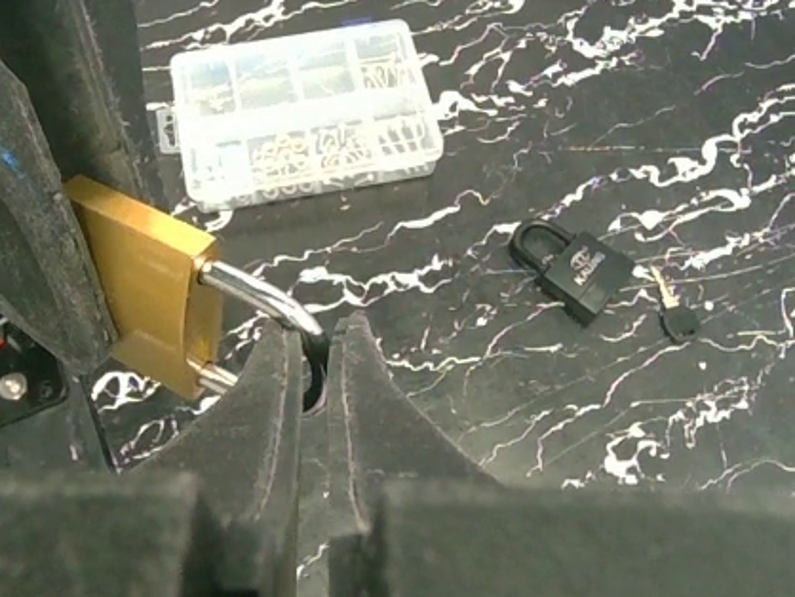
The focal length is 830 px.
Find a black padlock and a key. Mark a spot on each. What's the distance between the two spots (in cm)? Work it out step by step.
Black padlock: at (582, 276), depth ≈ 60.4 cm
Key: at (678, 320), depth ≈ 61.4 cm
Gap in the image plane ≈ 8.2 cm
Depth gap = 61.4 − 60.4 = 1.0 cm
Straight-line distance = √(gap in the image plane² + depth gap²) = √(8.2² + 1.0²) = 8.3 cm
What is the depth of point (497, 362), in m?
0.601
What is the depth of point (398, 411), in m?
0.097
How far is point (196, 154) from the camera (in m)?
0.649
